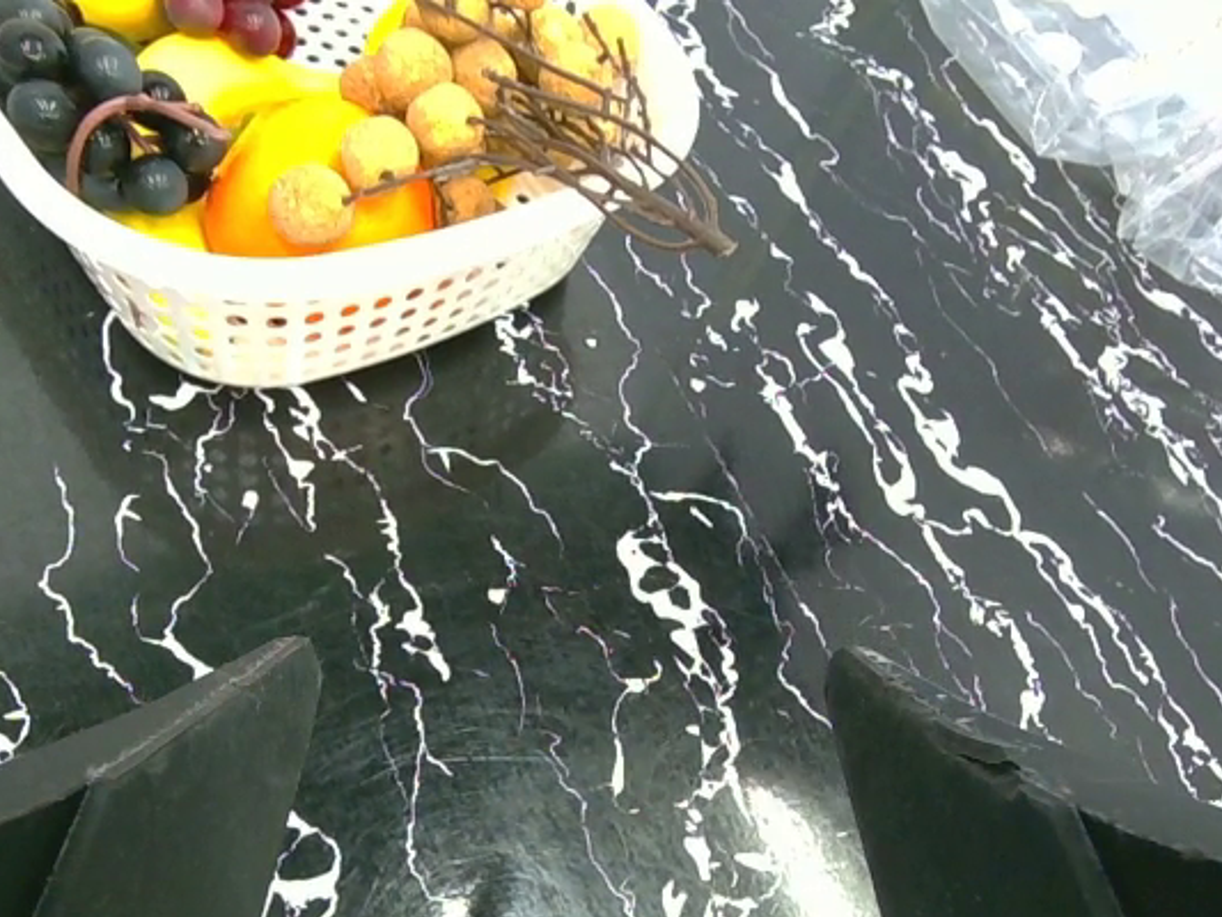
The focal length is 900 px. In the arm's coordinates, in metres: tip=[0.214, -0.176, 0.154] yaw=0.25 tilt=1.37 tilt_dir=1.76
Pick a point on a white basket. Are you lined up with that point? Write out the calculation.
White basket: pixel (237, 322)
Going straight down, the gripper lands at: (446, 840)
Gap right in the image ≈ -0.083 m
Gap up in the image ≈ 0.132 m
Image right, in the arm's axes = (cos(yaw), sin(yaw)) = (cos(0.25), sin(0.25)) = (0.969, 0.247)
Image up, in the arm's axes = (-sin(yaw), cos(yaw)) = (-0.247, 0.969)
Move = gap right * image right + gap up * image up = -0.083 * (0.969, 0.247) + 0.132 * (-0.247, 0.969) = (-0.113, 0.107) m
Goal = tip + move = (0.214, -0.176) + (-0.113, 0.107) = (0.101, -0.069) m
Length of the move = sqrt((-0.113)^2 + 0.107^2) = 0.156 m
Lined up (within 0.02 m)? 0.156 >= 0.02, so no
